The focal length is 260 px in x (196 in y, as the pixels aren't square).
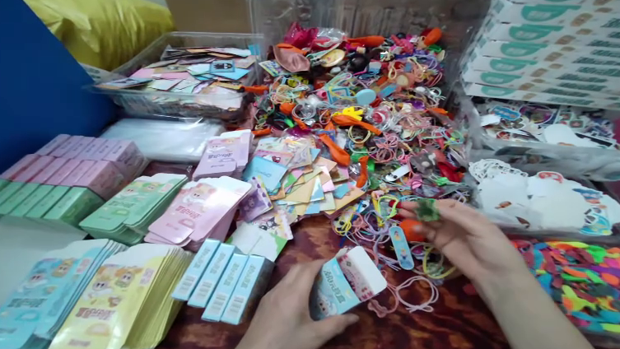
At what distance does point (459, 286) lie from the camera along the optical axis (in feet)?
1.300

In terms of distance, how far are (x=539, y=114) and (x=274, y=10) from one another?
0.650 meters

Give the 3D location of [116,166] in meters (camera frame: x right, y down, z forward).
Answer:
(-0.341, -0.020, 0.441)

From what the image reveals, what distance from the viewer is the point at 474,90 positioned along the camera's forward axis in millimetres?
515

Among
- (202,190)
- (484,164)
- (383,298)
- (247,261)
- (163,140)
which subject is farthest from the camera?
(163,140)

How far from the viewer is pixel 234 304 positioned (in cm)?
31.2

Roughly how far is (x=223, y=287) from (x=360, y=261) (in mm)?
170

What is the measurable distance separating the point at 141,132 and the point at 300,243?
48.7cm

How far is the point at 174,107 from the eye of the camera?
58.6 cm

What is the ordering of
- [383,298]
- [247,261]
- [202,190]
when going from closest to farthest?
1. [247,261]
2. [383,298]
3. [202,190]

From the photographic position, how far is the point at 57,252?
37.3cm

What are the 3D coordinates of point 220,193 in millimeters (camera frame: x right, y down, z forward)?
(-147, 40, 419)

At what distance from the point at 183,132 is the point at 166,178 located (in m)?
0.193

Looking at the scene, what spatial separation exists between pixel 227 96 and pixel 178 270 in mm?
469

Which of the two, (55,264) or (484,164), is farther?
(484,164)

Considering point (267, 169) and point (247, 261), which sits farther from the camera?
point (267, 169)

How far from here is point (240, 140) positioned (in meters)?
0.509

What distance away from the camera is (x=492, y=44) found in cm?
44.1

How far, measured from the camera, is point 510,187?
1.451 feet

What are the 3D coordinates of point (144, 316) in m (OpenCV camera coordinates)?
(-0.189, 0.213, 0.302)

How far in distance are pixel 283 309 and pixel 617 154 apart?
2.197ft

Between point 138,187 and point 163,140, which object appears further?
point 163,140

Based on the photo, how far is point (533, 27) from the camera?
1.312 ft
